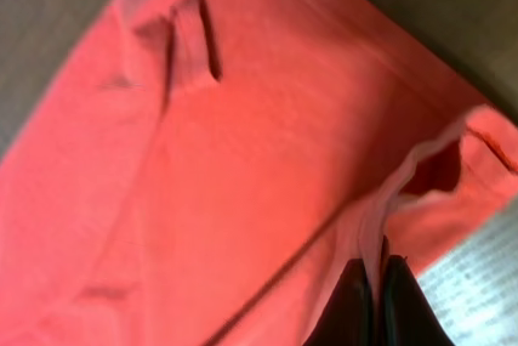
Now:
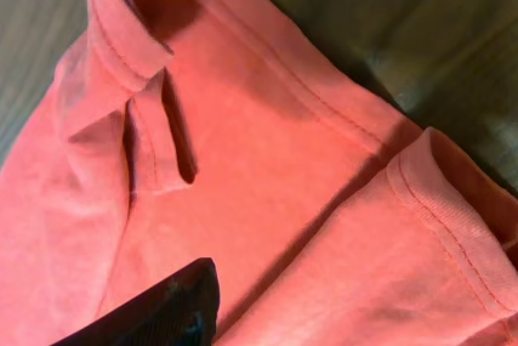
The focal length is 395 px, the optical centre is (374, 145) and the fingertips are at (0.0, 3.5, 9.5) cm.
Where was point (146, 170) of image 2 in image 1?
[181, 71]
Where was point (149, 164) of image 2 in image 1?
[184, 66]
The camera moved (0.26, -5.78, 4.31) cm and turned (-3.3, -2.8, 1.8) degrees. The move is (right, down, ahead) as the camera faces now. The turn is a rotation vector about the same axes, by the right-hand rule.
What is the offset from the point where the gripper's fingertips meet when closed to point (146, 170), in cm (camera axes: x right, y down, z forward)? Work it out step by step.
In image 1: (181, 71)
Lens distortion: small
With the camera's turn undone = (181, 71) rotated by (3.3, 2.8, -1.8) degrees = (200, 55)
Shift in y = 55 - 170 = -115 px
Pixels from centre = 55 - 145 = -90 px
Depth = (focal length * move down - pixels from centre * move ahead) / shift = (395 * (-5.78) - (-90) * 4.31) / (-115) = (-2283.1 - (-387.9)) / (-115) = -1895.2 / (-115) = 16.5 cm
Right of the camera = (x - centre x) * depth / focal length = (146 - 374) * 16.5 / 395 = -9.5 cm
Down from the camera = (y - centre y) * depth / focal length = (170 - 145) * 16.5 / 395 = 1.0 cm
Offset = (right, down, depth) - fingertips = (-9.5, 1.0, 16.5) - (0.0, 3.5, 9.5) = (-9.5, -2.5, 7.0) cm
Would closing now pinch that exact spot? no
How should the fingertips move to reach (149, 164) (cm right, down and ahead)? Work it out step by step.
In image 1: (184, 66)
Lens distortion: small
With the camera's turn undone = (184, 66) rotated by (3.3, 2.8, -1.8) degrees = (202, 50)
Shift in y = 50 - 164 = -114 px
Pixels from centre = 50 - 145 = -95 px
Depth = (focal length * move down - pixels from centre * move ahead) / shift = (395 * (-5.78) - (-95) * 4.31) / (-114) = (-2283.1 - (-409.45)) / (-114) = -1873.65 / (-114) = 16.4 cm
Right of the camera = (x - centre x) * depth / focal length = (149 - 374) * 16.4 / 395 = -9.3 cm
Down from the camera = (y - centre y) * depth / focal length = (164 - 145) * 16.4 / 395 = 0.8 cm
Offset = (right, down, depth) - fingertips = (-9.3, 0.8, 16.4) - (0.0, 3.5, 9.5) = (-9.3, -2.7, 6.9) cm
Would closing now pinch that exact spot? no
